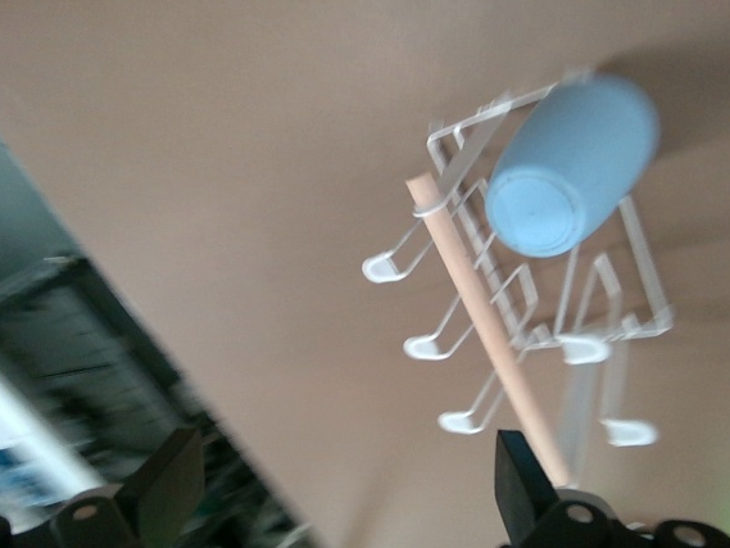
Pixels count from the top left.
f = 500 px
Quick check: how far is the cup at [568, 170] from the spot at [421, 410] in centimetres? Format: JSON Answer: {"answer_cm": 46.0}
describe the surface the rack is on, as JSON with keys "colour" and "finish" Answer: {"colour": "beige-brown", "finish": "plain"}
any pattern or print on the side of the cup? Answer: No, plain solid colour
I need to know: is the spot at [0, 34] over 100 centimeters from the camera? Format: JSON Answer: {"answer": false}
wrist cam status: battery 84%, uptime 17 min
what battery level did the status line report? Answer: The battery was reported at 84%.
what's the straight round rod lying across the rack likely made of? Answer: It looks like it's made of wood.
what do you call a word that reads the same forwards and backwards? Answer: It's called a palindrome.
